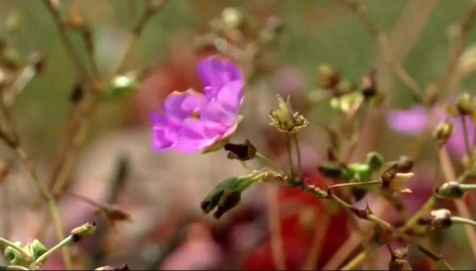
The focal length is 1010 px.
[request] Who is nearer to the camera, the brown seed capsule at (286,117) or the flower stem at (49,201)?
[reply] brown seed capsule
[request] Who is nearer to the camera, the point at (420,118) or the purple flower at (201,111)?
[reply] purple flower at (201,111)
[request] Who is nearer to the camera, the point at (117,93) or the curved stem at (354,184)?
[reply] curved stem at (354,184)
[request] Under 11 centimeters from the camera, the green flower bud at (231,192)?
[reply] no
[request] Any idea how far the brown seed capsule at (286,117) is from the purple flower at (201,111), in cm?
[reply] 1.8
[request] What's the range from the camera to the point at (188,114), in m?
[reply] 0.204
